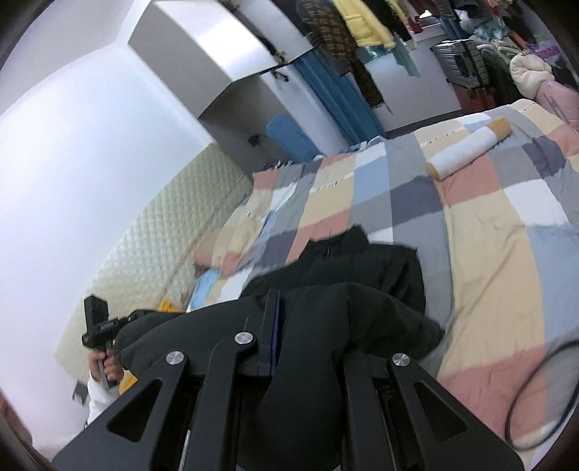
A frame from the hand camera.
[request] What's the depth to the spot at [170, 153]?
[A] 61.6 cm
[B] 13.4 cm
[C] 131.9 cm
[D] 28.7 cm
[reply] C
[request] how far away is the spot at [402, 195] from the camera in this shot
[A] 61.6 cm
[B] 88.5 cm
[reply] A
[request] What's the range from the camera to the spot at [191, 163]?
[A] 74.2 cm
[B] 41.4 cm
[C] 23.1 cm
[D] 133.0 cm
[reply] D
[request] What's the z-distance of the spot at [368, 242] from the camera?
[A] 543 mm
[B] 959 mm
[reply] A
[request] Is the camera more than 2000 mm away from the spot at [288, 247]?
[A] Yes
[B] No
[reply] B
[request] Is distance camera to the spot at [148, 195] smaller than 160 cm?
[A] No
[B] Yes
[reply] B
